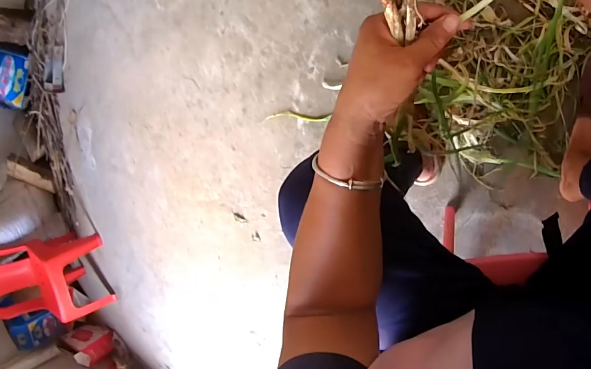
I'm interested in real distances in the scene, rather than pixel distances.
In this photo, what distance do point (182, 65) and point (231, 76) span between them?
0.211 m

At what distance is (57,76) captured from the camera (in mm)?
1522

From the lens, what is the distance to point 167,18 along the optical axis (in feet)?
3.598

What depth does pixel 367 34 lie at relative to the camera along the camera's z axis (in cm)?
27.7

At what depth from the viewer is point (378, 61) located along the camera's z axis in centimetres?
26.7

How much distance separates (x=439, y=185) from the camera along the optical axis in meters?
0.794

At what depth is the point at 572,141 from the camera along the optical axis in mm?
587

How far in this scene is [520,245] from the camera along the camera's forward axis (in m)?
0.738

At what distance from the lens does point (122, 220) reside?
1.470m

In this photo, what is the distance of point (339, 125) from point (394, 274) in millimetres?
214

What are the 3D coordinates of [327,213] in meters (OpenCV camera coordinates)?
(0.027, 0.025, 0.328)

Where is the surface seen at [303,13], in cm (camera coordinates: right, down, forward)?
(0.7, -40.0, 84.7)

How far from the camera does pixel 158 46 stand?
114.1cm

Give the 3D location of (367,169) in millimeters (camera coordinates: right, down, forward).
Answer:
(60, -12, 314)

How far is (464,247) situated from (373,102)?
656mm
